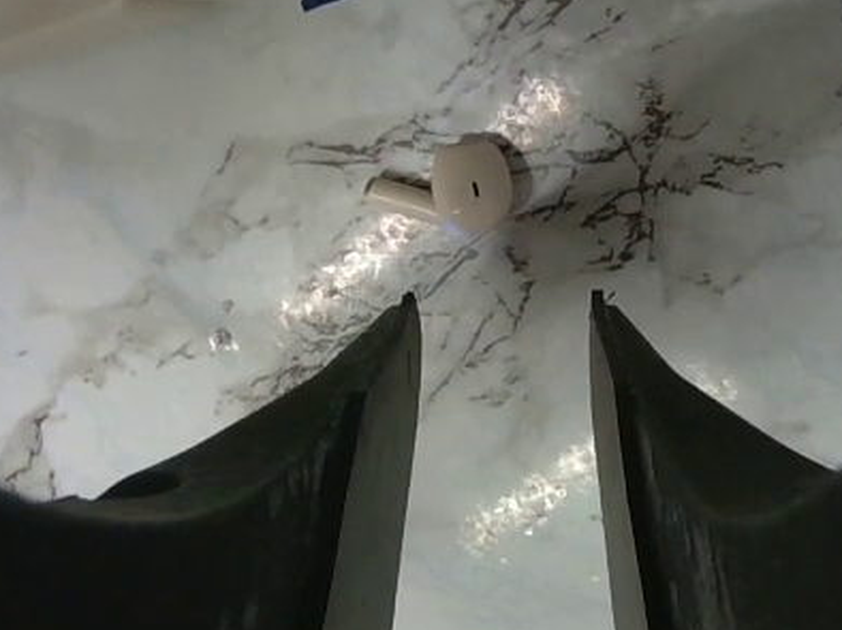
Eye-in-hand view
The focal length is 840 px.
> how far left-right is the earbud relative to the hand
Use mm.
Estimate: 7 mm to the left.
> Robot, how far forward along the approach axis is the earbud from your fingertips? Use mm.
Looks like 22 mm.
